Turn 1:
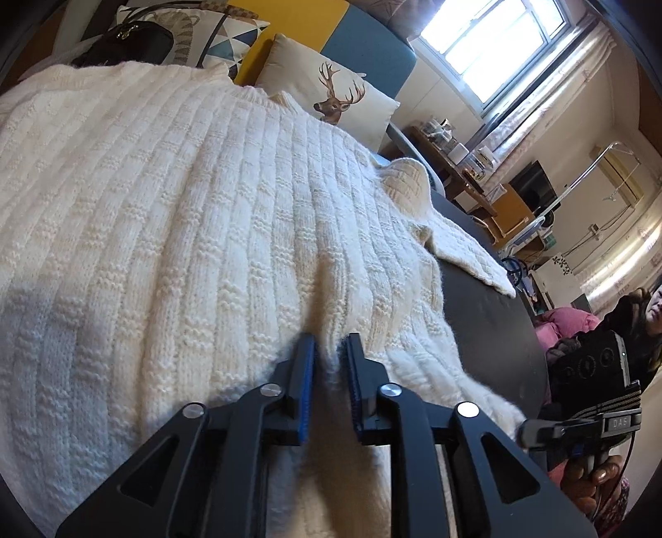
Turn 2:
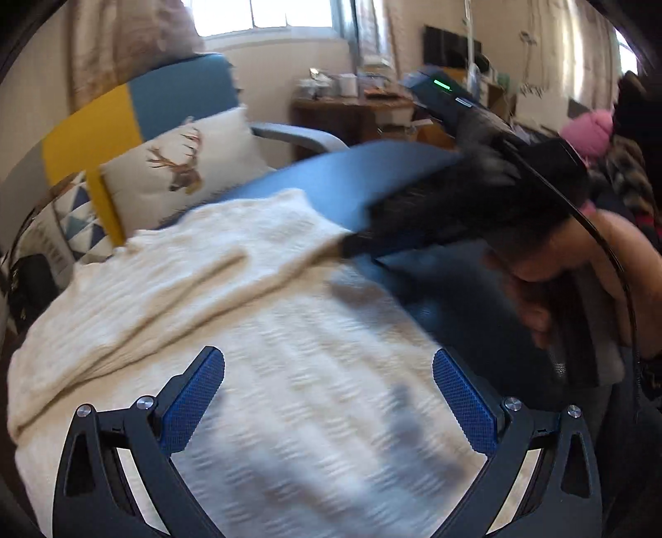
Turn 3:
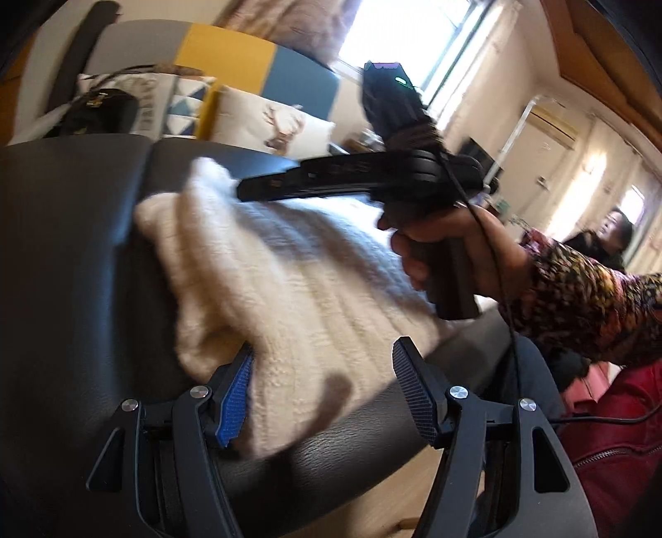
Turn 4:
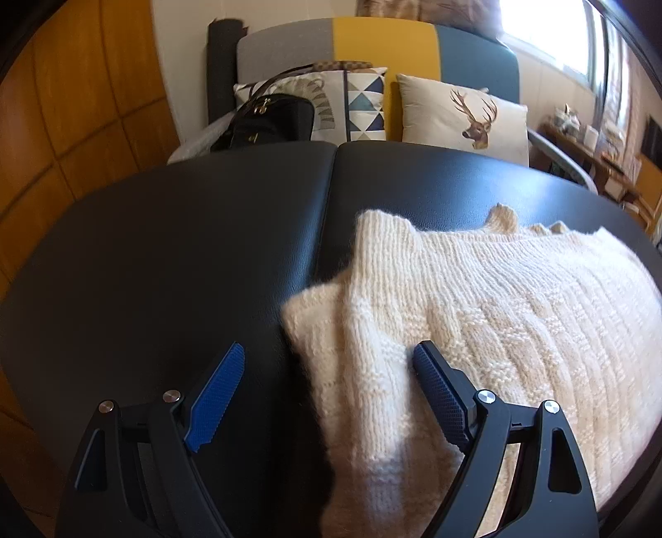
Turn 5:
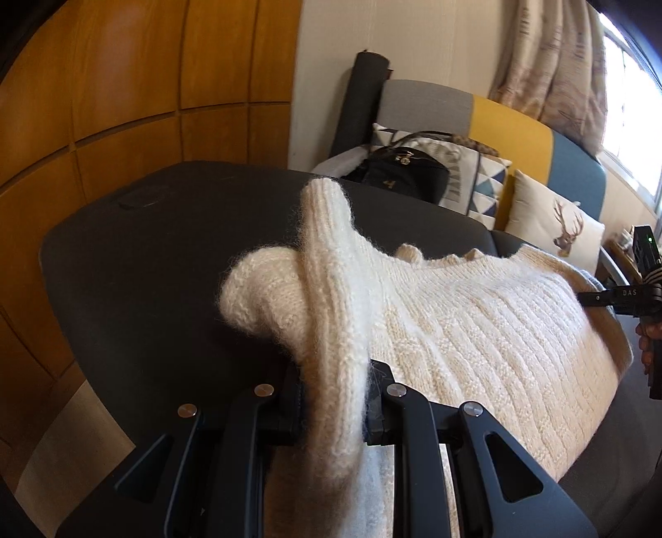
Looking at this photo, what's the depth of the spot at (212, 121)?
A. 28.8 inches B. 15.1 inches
A

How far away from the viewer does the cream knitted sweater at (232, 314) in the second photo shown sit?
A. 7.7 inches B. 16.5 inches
A

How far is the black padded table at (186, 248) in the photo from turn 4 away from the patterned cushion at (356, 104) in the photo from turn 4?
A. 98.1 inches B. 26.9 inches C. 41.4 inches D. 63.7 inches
B

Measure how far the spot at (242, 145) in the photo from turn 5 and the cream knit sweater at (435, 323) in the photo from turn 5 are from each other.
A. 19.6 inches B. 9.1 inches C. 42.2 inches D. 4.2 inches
C

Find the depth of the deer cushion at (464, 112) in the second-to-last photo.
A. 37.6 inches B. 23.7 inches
B

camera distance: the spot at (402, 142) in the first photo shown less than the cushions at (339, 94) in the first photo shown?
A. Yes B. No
B

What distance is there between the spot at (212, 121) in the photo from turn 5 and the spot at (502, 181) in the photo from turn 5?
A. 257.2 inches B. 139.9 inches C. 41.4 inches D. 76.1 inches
C

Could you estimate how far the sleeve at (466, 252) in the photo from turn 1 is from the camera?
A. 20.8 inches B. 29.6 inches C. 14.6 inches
C

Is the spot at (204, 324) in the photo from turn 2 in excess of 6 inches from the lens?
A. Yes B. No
A

